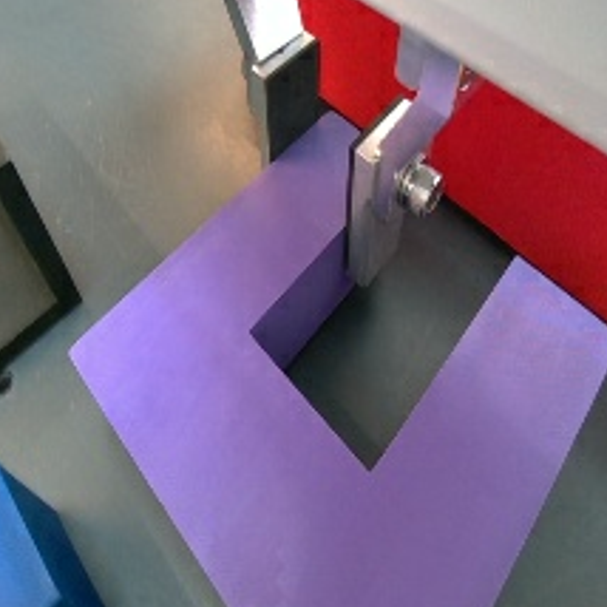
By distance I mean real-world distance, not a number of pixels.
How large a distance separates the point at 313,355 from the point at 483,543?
0.068 m

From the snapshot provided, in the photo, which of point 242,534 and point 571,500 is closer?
point 242,534

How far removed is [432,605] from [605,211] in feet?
0.331

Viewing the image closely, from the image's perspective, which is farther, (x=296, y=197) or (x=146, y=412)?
(x=296, y=197)

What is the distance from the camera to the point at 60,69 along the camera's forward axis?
214 mm

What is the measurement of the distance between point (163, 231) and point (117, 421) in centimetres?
7.4

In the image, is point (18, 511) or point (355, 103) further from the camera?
point (355, 103)

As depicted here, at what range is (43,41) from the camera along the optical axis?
0.225 m

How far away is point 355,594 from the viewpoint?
0.297ft

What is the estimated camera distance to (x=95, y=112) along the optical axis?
201mm

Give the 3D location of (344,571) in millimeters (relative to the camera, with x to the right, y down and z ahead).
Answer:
(9, 43, 93)

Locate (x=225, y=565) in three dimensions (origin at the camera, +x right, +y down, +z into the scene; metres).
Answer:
(-0.017, 0.043, 0.096)

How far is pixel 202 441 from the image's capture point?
106 mm

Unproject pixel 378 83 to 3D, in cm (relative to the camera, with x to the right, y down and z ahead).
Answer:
(2.9, -6.4, 17.2)

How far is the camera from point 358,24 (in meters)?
0.166

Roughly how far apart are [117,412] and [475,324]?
3.76 inches

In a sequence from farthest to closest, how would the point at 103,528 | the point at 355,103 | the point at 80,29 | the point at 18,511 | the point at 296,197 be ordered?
the point at 80,29
the point at 355,103
the point at 296,197
the point at 103,528
the point at 18,511

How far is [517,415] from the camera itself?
0.109 metres

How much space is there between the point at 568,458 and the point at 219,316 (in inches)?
4.25

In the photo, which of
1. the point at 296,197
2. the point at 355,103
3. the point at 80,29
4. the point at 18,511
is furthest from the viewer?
the point at 80,29

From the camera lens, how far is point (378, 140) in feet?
0.387

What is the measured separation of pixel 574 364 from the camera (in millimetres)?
115

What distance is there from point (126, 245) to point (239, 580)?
0.355ft
